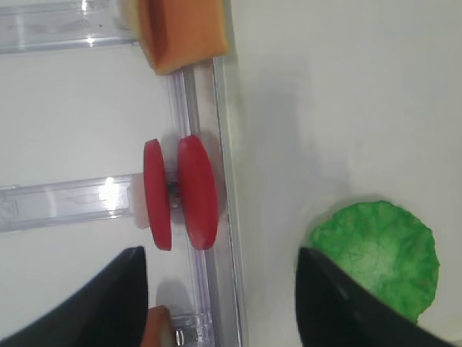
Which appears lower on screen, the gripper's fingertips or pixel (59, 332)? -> In the 2D image, pixel (59, 332) appears lower than the gripper's fingertips.
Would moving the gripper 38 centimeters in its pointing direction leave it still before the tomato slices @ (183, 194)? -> no
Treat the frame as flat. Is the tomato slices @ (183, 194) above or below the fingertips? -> In the frame, the tomato slices @ (183, 194) is above the fingertips.
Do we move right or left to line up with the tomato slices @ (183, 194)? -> Easy: left.
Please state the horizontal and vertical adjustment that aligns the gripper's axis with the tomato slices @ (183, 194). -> Go 2.6 centimeters to the left and 5.0 centimeters down.
